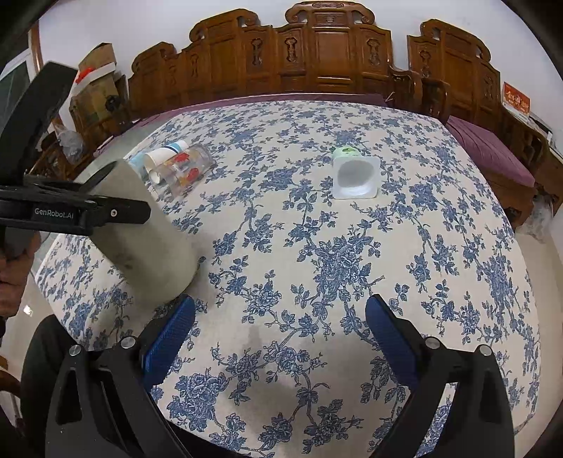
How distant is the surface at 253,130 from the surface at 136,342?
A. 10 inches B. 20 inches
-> B
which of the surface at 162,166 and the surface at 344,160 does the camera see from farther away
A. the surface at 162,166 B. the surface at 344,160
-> A
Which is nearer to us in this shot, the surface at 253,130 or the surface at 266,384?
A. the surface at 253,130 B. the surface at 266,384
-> B
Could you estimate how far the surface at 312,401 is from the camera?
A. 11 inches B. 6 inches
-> B
